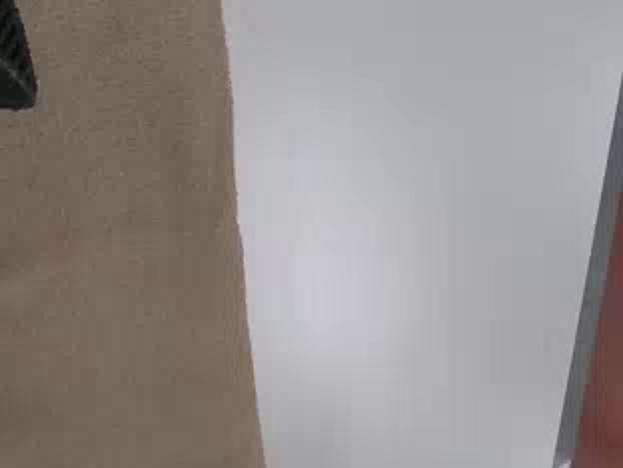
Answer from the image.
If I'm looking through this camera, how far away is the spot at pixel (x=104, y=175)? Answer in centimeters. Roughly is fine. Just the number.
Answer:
33
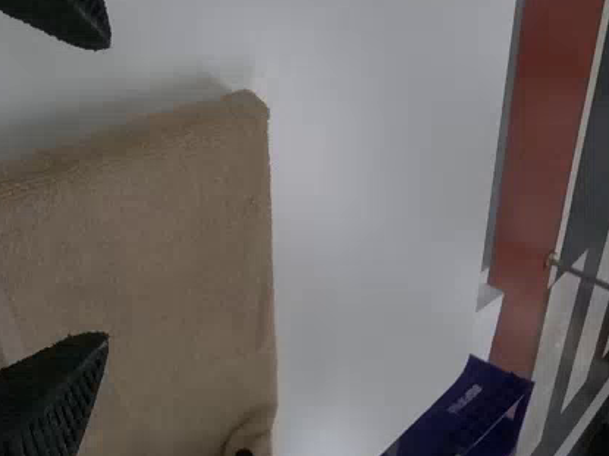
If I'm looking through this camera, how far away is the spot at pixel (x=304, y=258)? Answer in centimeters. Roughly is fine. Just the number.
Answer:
48
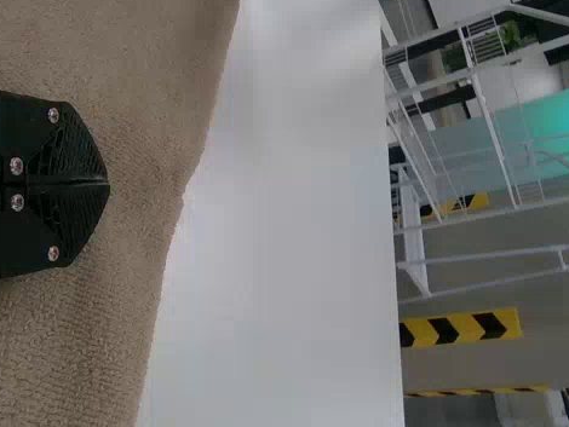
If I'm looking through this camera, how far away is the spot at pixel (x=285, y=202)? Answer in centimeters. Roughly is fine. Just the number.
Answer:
36
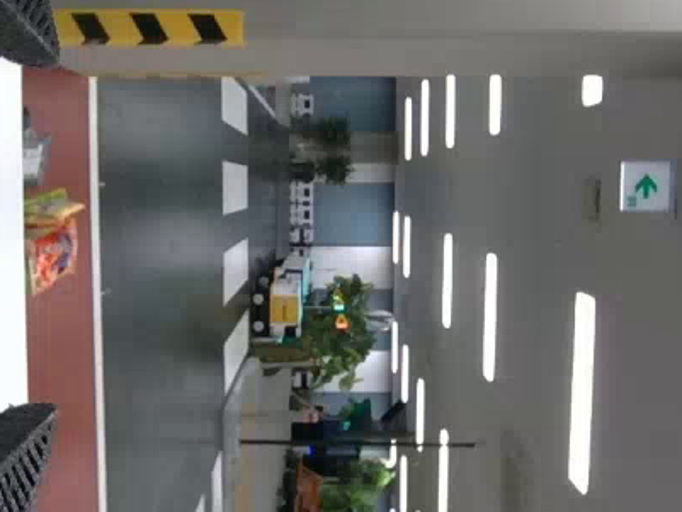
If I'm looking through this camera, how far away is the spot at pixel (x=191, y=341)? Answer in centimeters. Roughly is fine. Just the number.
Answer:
524
